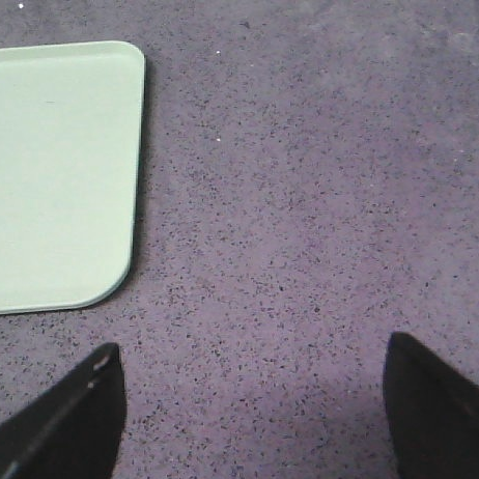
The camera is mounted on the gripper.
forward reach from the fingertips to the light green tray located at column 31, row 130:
33 cm.
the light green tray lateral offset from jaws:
19 cm to the left.
